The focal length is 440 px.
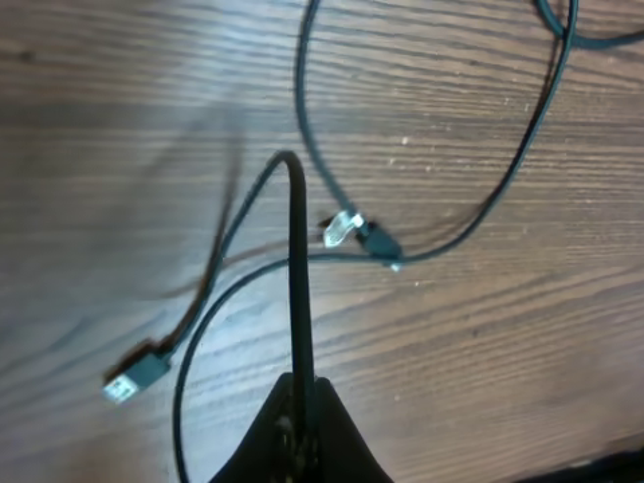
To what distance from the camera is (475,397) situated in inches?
11.69

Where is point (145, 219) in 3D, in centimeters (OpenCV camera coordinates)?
(-7.2, -0.9, 17.5)

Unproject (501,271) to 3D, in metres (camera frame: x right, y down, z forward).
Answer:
(0.102, 0.017, 0.252)

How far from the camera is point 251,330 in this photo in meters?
0.215

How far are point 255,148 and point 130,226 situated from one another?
5.9 cm

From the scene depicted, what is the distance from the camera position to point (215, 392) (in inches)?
8.84

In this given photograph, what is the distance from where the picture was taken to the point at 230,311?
0.206m

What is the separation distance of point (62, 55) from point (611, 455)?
503 millimetres

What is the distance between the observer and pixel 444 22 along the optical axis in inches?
7.05

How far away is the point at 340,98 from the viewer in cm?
17.9

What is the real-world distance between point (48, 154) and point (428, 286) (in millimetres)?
187

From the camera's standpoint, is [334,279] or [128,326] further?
[334,279]

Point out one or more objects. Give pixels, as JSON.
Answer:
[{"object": "strand", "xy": [297, 269]}]

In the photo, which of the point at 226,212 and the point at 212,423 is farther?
the point at 212,423

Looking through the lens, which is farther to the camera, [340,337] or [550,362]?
[550,362]

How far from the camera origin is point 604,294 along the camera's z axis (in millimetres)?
292

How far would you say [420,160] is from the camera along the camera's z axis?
204mm

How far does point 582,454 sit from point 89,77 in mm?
455
